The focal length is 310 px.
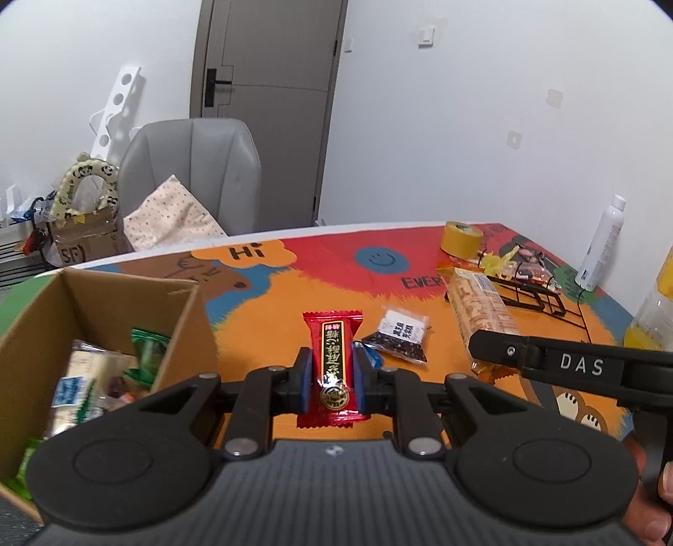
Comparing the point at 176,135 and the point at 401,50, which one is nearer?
the point at 176,135

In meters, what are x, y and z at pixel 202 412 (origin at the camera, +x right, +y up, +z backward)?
(-0.035, -0.036, -0.075)

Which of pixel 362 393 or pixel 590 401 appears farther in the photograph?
pixel 590 401

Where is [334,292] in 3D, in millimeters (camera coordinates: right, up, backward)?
(2, -15, -429)

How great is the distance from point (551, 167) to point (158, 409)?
0.985 meters

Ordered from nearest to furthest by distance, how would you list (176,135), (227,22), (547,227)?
1. (547,227)
2. (176,135)
3. (227,22)

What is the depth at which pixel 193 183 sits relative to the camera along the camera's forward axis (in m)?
0.935

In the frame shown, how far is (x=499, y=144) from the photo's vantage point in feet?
2.764

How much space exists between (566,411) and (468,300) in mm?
250

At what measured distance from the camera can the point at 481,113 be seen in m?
0.873

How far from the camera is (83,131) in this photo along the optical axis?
1.181 m

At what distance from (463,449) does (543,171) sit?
0.956 metres

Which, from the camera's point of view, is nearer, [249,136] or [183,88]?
[249,136]

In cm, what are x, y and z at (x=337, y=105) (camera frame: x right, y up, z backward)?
(2.9, 110.1, -174.8)

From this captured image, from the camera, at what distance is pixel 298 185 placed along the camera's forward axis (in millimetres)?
2055

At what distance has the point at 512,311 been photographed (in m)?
0.447

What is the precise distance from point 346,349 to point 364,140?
161.7 cm

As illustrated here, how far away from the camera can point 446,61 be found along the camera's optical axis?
0.939 metres

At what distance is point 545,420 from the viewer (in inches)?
2.35

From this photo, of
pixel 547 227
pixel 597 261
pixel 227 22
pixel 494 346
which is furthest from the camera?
pixel 227 22

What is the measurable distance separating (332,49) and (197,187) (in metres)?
1.392

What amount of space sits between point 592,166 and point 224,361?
92.5 centimetres

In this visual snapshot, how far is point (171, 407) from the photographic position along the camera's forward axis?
79mm
